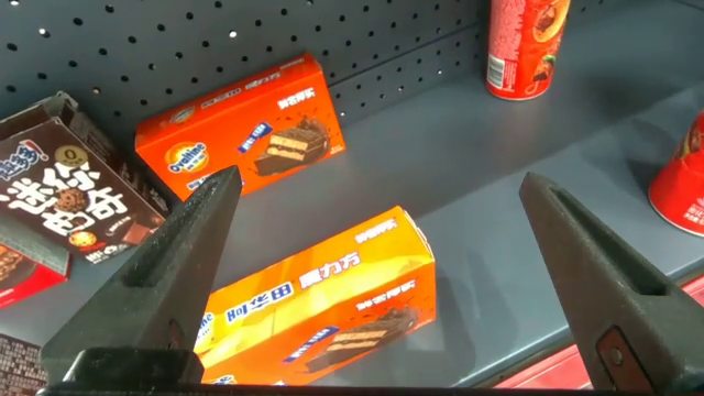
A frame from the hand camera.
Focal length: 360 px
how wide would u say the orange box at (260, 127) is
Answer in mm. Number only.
105
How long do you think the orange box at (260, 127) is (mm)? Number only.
175
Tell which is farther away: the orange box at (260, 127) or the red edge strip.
orange box
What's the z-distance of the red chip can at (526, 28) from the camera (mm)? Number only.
328
